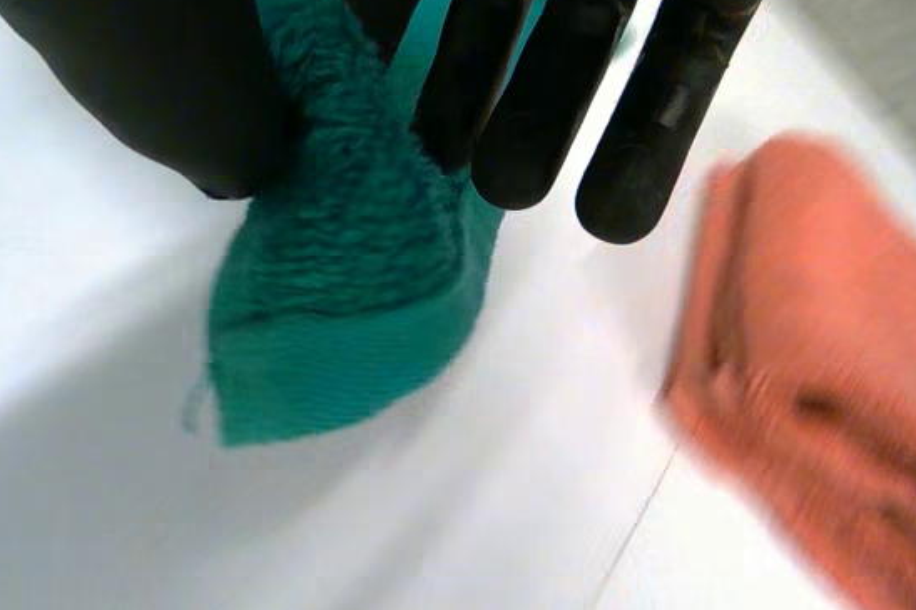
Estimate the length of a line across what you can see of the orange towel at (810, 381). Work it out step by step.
Actual span ~ 21.4 cm
Endpoints: (810, 141), (810, 557)
Span in pixels = 557 - 141 = 416 px
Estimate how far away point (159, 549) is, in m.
0.18
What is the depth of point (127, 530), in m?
0.18
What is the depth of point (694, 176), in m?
0.38
